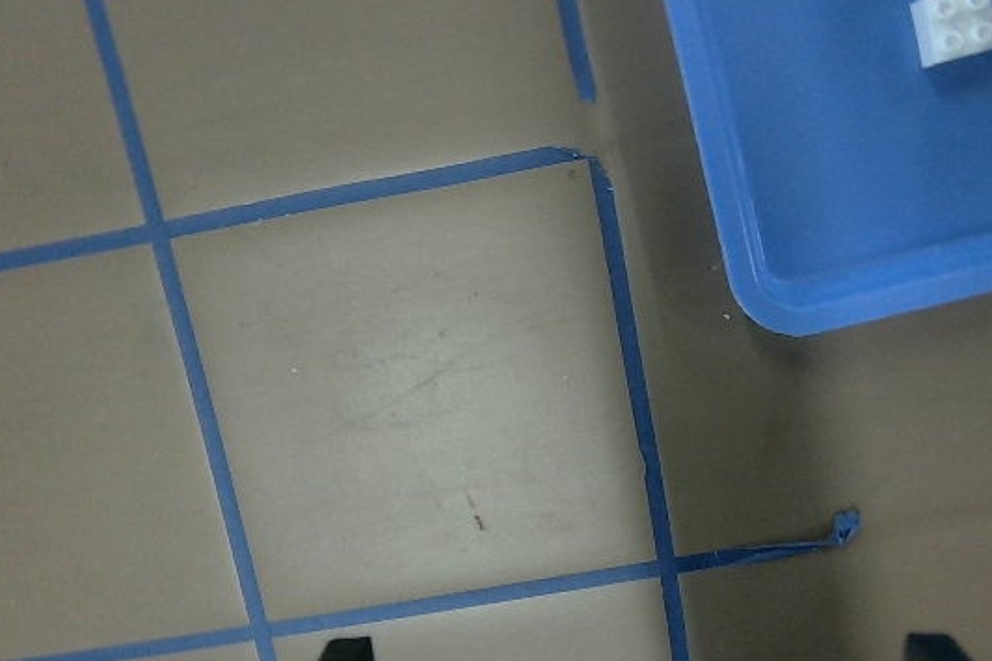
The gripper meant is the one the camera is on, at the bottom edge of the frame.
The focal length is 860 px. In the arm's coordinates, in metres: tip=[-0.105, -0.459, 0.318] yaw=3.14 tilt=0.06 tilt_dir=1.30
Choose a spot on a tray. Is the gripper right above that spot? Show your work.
Tray: at (870, 220)
Going straight down, the gripper lands at: (607, 345)
Gap right in the picture ≈ 0.142 m
Gap up in the picture ≈ 0.068 m
Picture right, in the arm's axes = (cos(yaw), sin(yaw)) = (cos(3.14), sin(3.14)) = (-1.000, 0.002)
Picture up, in the arm's axes = (-sin(yaw), cos(yaw)) = (-0.002, -1.000)
Move = gap right * picture right + gap up * picture up = 0.142 * (-1.000, 0.002) + 0.068 * (-0.002, -1.000) = (-0.142, -0.068) m
Goal = tip + move = (-0.105, -0.459) + (-0.142, -0.068) = (-0.247, -0.527) m
Length of the move = sqrt((-0.142)^2 + (-0.068)^2) = 0.157 m
Lined up (within 0.02 m)? 0.157 >= 0.02, so no
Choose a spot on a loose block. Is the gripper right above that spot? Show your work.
Loose block: at (957, 25)
Going straight down, the gripper lands at: (607, 345)
Gap right in the picture ≈ 0.178 m
Gap up in the picture ≈ 0.166 m
Picture right, in the arm's axes = (cos(yaw), sin(yaw)) = (cos(3.14), sin(3.14)) = (-1.000, 0.002)
Picture up, in the arm's axes = (-sin(yaw), cos(yaw)) = (-0.002, -1.000)
Move = gap right * picture right + gap up * picture up = 0.178 * (-1.000, 0.002) + 0.166 * (-0.002, -1.000) = (-0.178, -0.166) m
Goal = tip + move = (-0.105, -0.459) + (-0.178, -0.166) = (-0.283, -0.625) m
Length of the move = sqrt((-0.178)^2 + (-0.166)^2) = 0.243 m
Lined up (within 0.02 m)? 0.243 >= 0.02, so no
